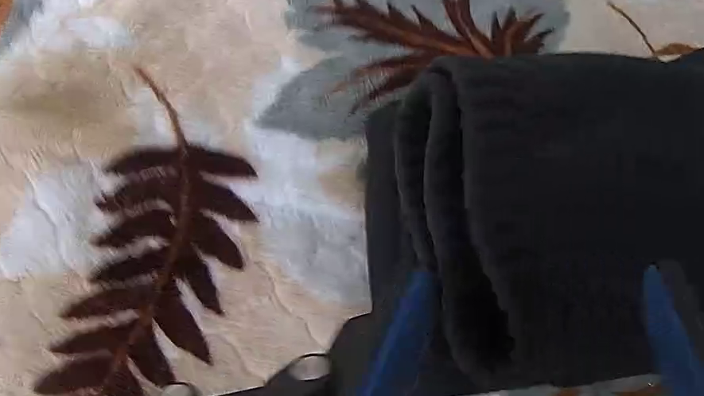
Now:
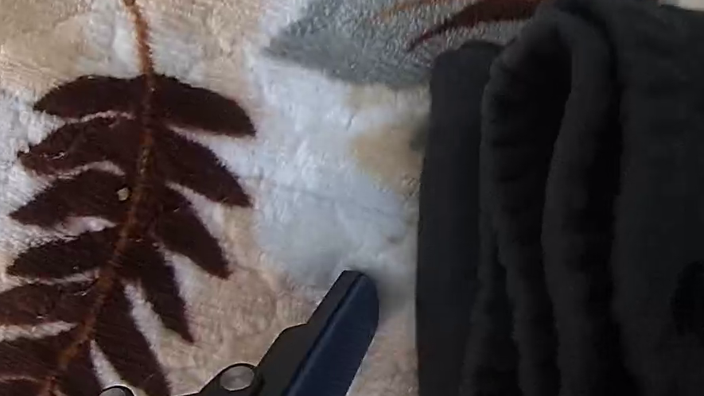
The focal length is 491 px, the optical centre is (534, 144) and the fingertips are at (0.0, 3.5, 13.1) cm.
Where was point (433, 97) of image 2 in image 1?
[369, 142]
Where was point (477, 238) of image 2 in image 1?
[399, 233]
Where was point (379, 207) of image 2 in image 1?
[341, 217]
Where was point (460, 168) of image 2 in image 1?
[387, 187]
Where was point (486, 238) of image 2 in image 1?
[404, 232]
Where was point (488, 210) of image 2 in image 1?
[407, 210]
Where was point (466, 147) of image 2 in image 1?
[389, 172]
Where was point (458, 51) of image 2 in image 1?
[383, 109]
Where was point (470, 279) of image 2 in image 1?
[396, 263]
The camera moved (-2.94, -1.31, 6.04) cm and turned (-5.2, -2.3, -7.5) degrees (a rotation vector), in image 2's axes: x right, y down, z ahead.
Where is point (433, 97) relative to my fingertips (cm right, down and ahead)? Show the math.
Same point in image 1: (369, 142)
Lens distortion: too large to triangulate
Depth by eye ≈ 12.7 cm
Right of the camera = (x - centre x) * depth / focal length = (433 - 534) * 12.7 / 491 = -2.6 cm
Down from the camera = (y - centre y) * depth / focal length = (97 - 144) * 12.7 / 491 = -1.2 cm
Offset = (right, down, depth) - fingertips = (-2.6, -1.2, 12.7) - (0.0, 3.5, 13.1) = (-2.6, -4.7, -0.4) cm
Between the fingers? no
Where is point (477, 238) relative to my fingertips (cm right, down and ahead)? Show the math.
Same point in image 1: (399, 233)
Lens distortion: small
With the camera's turn undone = (399, 233) rotated by (5.2, 2.3, 7.5) degrees = (414, 170)
Parallax in y = 170 - 238 = -68 px
Pixels from centre = 170 - 144 = 26 px
Depth = (focal length * move down - pixels from centre * move ahead) / parallax = (491 * (-1.31) - 26 * 6.04) / (-68) = (-643.21 - 157.04) / (-68) = -800.25 / (-68) = 11.8 cm
Right of the camera = (x - centre x) * depth / focal length = (477 - 534) * 11.8 / 491 = -1.4 cm
Down from the camera = (y - centre y) * depth / focal length = (238 - 144) * 11.8 / 491 = 2.3 cm
Offset = (right, down, depth) - fingertips = (-1.4, 2.3, 11.8) - (0.0, 3.5, 13.1) = (-1.4, -1.2, -1.3) cm
Between the fingers? maybe
